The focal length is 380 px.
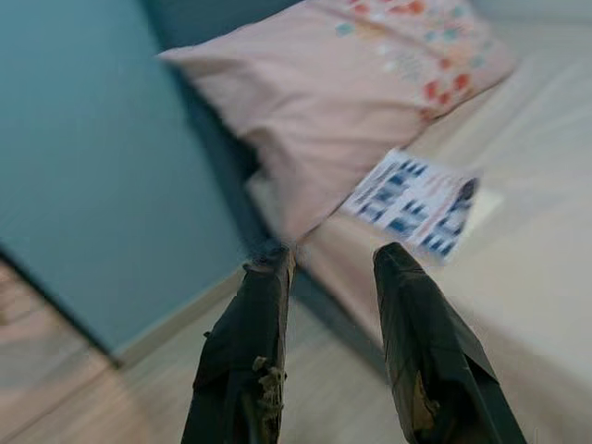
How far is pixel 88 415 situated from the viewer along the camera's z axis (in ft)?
2.977

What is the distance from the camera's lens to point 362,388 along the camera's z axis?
82.5 centimetres

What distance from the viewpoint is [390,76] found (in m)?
0.640

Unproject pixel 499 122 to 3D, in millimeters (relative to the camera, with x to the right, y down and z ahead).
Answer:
(373, -171, 687)

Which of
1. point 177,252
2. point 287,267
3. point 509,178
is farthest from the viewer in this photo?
point 177,252

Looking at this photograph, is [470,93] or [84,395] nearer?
[470,93]

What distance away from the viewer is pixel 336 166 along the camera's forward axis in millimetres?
593

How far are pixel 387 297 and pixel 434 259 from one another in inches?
17.27

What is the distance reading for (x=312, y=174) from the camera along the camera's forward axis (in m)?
0.584

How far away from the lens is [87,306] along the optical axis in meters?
0.828

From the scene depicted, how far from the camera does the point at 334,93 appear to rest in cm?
59.0

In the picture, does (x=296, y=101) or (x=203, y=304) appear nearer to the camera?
(x=296, y=101)

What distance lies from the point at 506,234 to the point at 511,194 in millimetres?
83

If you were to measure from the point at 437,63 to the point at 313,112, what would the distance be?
27.5cm

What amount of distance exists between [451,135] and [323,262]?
334 millimetres

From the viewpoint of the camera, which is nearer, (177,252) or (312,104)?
(312,104)

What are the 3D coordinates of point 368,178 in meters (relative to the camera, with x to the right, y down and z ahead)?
(0.121, -0.063, 0.622)

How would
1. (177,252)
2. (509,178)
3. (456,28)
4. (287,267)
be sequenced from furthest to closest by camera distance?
(177,252), (456,28), (509,178), (287,267)

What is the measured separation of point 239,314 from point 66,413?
1.122 m

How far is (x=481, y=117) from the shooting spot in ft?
2.341

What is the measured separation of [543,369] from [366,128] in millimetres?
400

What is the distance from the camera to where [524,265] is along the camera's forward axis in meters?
0.457

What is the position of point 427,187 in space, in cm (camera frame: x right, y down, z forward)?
(20.1, -4.4, 57.0)
